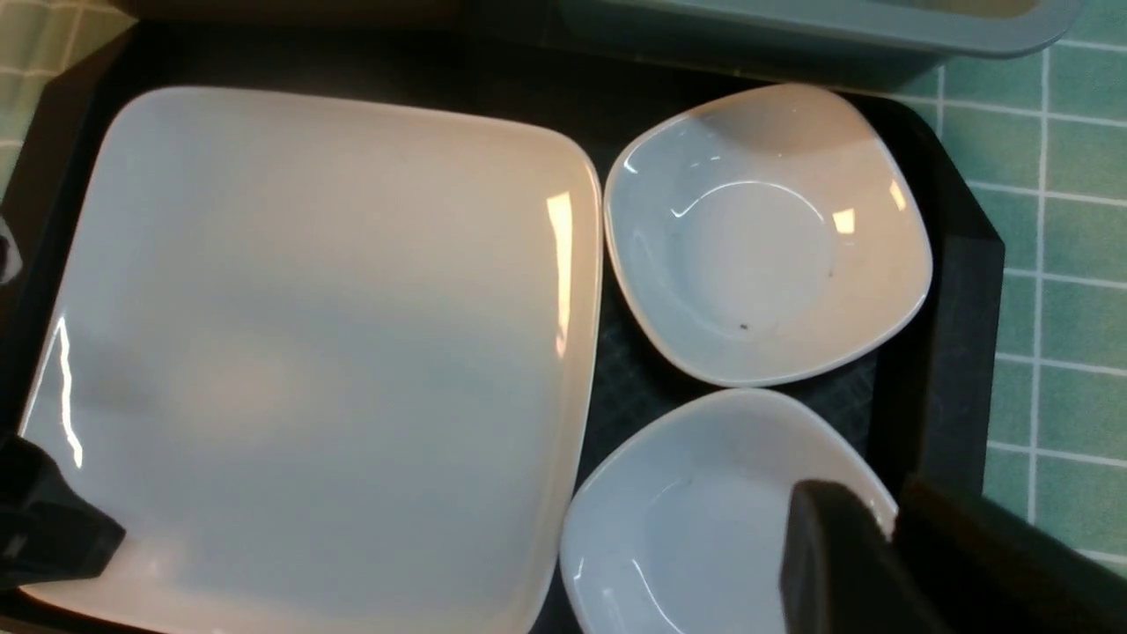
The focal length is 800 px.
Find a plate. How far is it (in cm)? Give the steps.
Position in the image: (306, 403)
Edge pixels: (45, 342), (587, 404)
Apparent span = sqrt((587 - 45)^2 + (404 - 342)^2) = 546 px
True span: about 24.3 cm
Distance from the camera = focal length * true span / apparent span = 800 * 24.3 / 546 = 35.6 cm
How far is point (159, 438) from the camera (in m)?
0.36
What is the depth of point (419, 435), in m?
0.35
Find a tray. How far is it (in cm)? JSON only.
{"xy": [902, 401], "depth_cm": 32.8}
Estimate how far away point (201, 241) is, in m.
0.37
